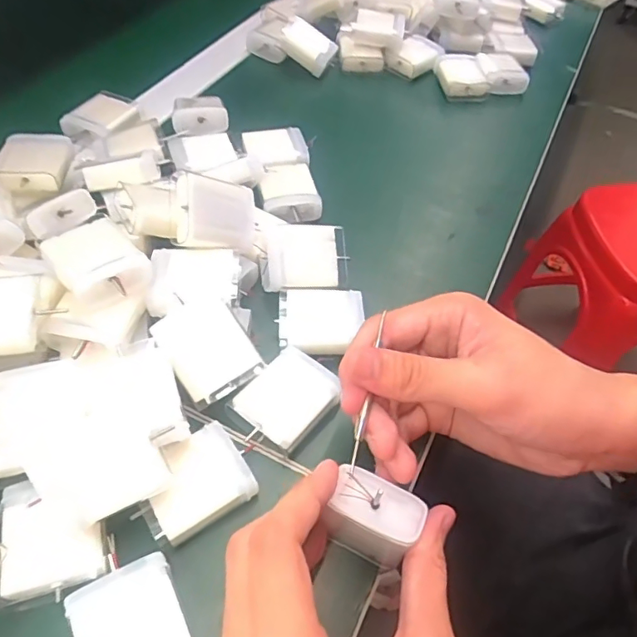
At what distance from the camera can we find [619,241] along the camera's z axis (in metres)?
0.861

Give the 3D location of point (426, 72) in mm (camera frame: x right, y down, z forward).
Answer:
(106, -242, 519)

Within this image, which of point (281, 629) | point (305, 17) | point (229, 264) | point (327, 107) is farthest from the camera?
point (305, 17)

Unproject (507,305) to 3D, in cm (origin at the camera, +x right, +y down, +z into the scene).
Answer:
(39.5, -2.7, 110.0)

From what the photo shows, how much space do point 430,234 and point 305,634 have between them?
290 millimetres

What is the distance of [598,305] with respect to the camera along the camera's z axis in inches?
34.37

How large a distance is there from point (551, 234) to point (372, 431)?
34.85 inches

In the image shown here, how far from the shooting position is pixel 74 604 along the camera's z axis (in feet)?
0.696

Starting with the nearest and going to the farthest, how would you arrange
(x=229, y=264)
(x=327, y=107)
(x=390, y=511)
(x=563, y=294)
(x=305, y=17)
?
1. (x=390, y=511)
2. (x=229, y=264)
3. (x=327, y=107)
4. (x=305, y=17)
5. (x=563, y=294)

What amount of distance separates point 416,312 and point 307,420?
8.1 cm

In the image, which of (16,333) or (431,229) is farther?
(431,229)

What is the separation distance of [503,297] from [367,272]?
834 millimetres

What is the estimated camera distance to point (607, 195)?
0.931 metres

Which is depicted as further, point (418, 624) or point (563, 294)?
point (563, 294)

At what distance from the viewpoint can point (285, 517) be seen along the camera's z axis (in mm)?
187

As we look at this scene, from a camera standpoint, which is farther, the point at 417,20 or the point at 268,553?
the point at 417,20

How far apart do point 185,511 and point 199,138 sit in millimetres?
282

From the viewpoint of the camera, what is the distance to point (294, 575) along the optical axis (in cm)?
17.4

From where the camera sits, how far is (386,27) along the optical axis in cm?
53.3

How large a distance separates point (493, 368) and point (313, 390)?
0.098m

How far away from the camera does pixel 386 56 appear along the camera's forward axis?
0.519 metres

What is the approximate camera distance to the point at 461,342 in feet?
0.821

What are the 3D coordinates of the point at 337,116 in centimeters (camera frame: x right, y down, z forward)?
(1.6, -17.6, 46.1)
